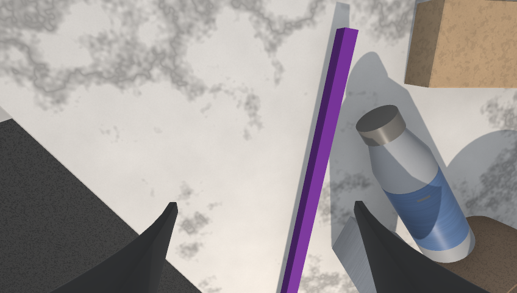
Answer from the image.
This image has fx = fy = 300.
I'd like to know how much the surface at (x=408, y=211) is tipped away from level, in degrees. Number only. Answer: 54
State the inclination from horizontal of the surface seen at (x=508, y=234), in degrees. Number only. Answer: 86
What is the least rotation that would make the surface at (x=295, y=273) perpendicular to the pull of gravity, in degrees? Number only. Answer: 0
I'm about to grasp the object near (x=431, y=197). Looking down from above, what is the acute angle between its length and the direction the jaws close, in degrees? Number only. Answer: 56
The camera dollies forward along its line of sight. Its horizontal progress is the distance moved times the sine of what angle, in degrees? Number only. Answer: 20
